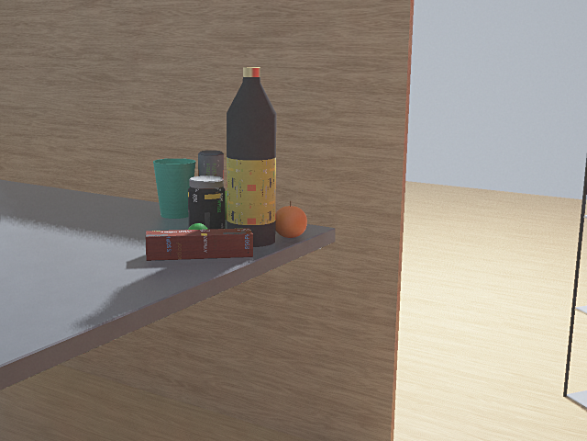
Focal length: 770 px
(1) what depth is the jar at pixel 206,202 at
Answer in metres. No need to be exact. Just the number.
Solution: 1.4
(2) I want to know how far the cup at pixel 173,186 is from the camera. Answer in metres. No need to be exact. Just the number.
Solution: 1.6
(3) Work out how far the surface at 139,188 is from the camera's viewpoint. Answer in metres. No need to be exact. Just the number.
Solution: 2.2
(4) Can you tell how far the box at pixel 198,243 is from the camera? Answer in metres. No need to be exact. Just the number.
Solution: 1.3
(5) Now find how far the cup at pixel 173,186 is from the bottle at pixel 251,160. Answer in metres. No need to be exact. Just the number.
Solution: 0.3
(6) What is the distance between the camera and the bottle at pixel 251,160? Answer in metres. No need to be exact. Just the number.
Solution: 1.3
